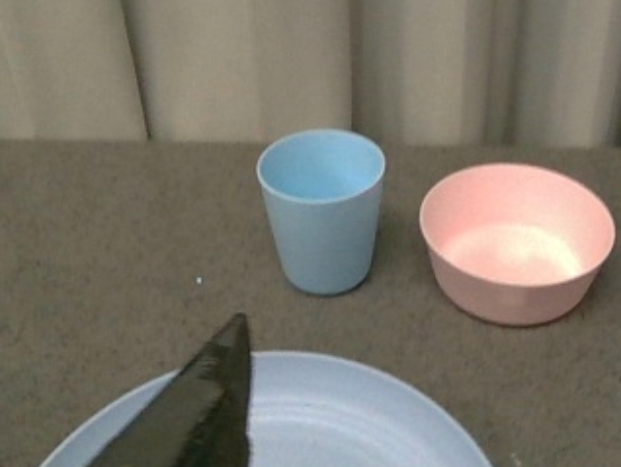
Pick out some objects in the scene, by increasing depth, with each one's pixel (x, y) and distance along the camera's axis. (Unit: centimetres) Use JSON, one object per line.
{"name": "light blue cup", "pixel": [323, 190], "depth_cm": 50.4}
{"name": "pink bowl", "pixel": [516, 245], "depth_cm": 52.5}

